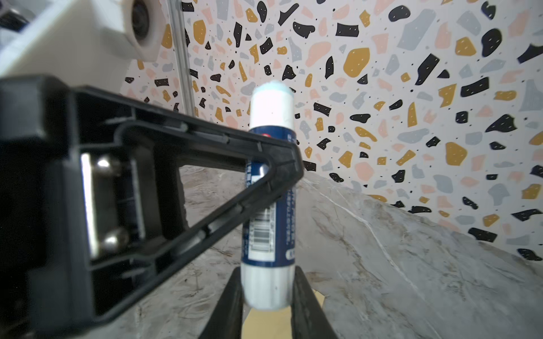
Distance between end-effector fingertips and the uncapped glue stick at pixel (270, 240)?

Straight-line range from the fingertips to the uncapped glue stick at pixel (270, 240): 0.026m.

